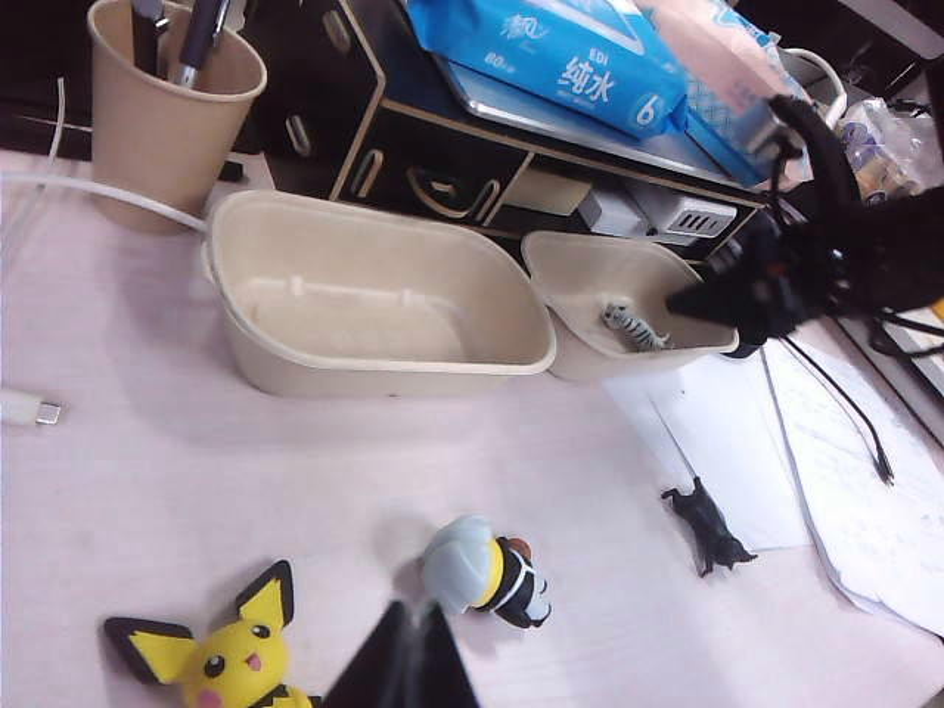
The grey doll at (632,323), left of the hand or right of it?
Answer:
right
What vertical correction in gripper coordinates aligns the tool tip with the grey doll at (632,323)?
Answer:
down by 5.7 inches
